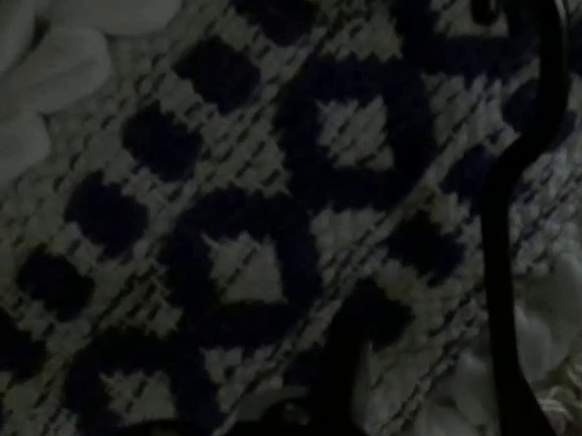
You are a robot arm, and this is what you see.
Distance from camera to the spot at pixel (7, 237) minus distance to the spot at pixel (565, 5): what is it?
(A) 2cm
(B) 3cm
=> B
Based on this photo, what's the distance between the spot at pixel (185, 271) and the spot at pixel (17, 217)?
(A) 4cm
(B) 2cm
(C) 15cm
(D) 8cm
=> A
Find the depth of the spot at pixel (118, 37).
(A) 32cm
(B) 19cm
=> B
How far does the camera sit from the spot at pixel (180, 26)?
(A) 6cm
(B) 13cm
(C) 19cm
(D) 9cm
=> C
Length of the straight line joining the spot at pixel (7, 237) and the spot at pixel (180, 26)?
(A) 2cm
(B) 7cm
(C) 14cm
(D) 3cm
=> B
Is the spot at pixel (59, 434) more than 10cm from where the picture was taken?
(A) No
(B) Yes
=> B
